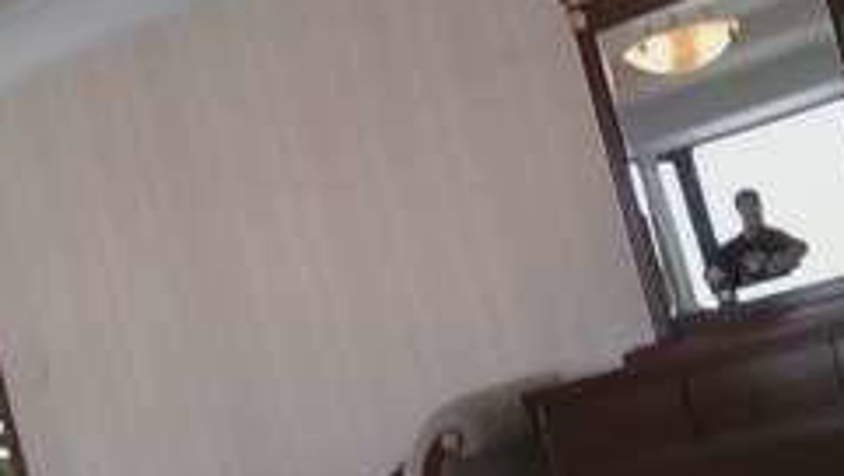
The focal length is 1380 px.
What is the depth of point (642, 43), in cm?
356.1
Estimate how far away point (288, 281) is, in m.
4.157
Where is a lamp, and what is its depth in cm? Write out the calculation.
Location: (674, 50)
Endpoints: (629, 62), (734, 36)
Span in the image = √((734 − 629)² + (62 − 36)²) = 108 px
Real span ≈ 27.6 cm
Distance = focal length × real span ÷ span in the image = 1380 × 27.6 ÷ 108 = 352.7 cm
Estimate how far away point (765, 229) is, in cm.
348.2
